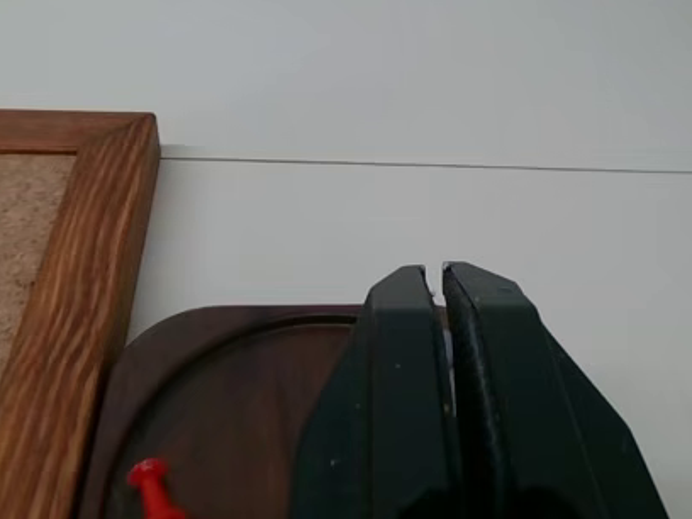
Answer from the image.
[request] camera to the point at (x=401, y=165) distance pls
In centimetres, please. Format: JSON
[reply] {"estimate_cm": 21.6}
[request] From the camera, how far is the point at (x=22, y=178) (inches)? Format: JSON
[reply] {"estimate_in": 7.1}
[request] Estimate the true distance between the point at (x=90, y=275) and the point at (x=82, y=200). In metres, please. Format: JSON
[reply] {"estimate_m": 0.026}
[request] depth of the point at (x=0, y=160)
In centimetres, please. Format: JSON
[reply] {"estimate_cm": 18.5}
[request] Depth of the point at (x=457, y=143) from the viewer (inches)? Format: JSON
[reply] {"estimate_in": 9.0}
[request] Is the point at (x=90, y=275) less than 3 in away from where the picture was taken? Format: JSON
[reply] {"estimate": false}
